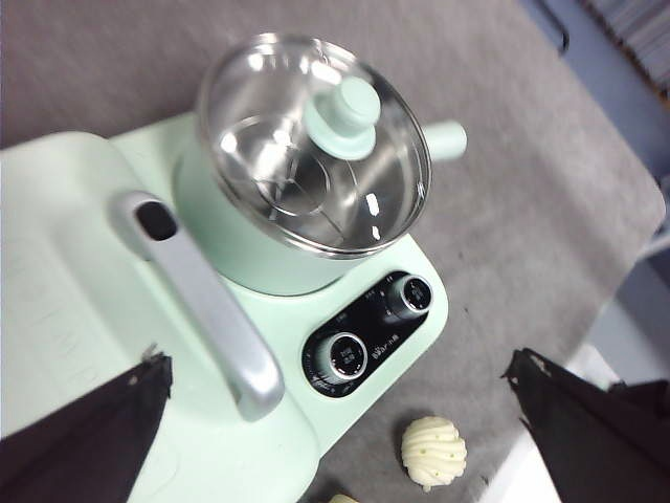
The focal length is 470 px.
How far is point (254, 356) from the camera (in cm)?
24.8
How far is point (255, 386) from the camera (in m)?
0.24
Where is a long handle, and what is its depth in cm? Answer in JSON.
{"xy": [150, 227], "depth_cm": 24.7}
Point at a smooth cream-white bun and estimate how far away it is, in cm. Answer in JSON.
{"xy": [433, 447], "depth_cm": 38.8}
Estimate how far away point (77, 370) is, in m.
0.24
